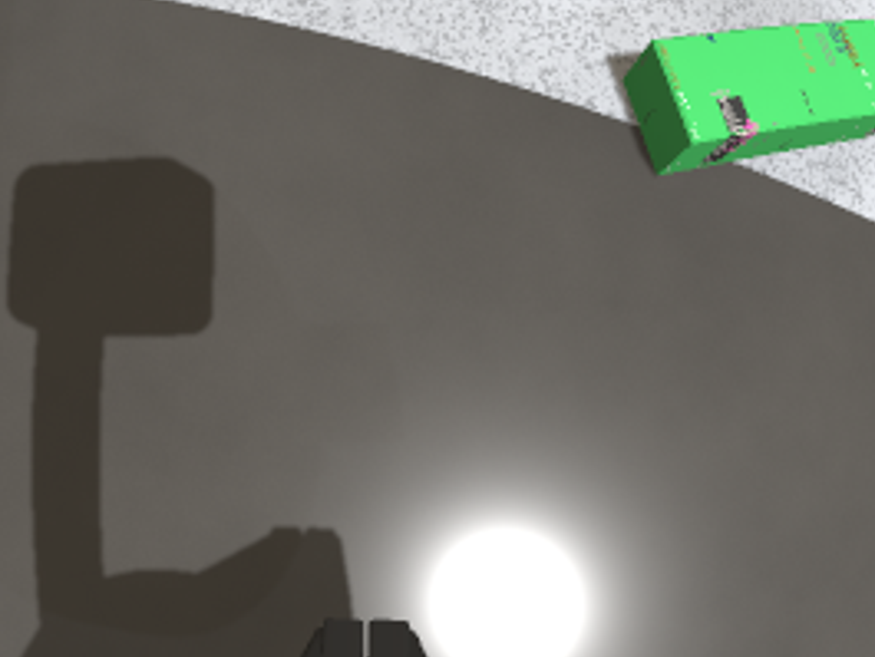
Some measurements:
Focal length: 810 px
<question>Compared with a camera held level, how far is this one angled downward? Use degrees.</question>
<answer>Roughly 79 degrees.</answer>
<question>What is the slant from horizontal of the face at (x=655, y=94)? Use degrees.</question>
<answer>Roughly 89 degrees.</answer>
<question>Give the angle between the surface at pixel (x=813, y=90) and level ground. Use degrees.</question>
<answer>Roughly 0 degrees.</answer>
